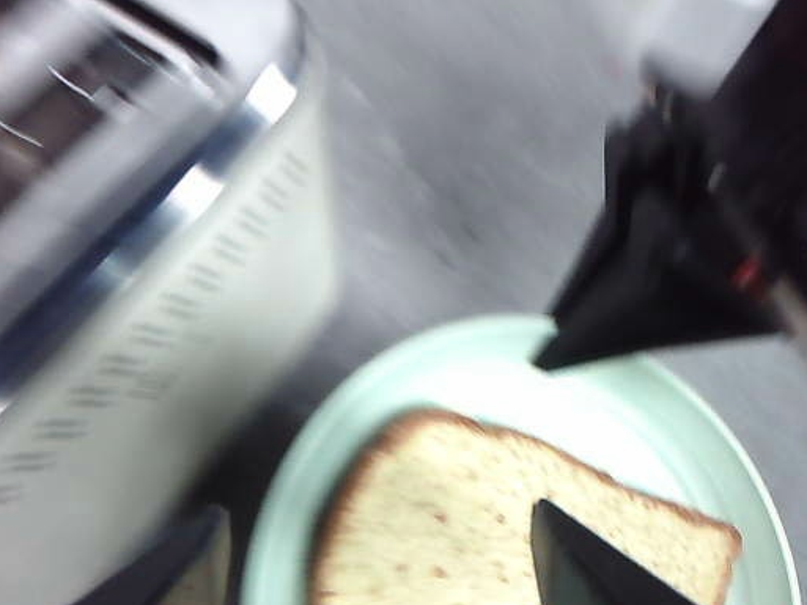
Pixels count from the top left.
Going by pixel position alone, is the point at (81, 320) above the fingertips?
Yes.
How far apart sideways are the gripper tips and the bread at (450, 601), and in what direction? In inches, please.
It comes to 0.8 inches right.
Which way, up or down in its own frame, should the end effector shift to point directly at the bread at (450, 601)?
It's down.
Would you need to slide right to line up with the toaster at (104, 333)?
No
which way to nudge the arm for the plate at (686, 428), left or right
The answer is right.
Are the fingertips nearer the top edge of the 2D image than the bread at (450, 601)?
Yes.
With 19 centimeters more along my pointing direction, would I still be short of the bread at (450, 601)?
No
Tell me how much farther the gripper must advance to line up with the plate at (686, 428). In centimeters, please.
14.4 centimeters forward.
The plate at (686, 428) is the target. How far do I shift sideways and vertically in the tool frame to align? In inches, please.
Shift 4.6 inches right and 2.1 inches down.
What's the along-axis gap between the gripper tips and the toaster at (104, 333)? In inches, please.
3.8 inches ahead.
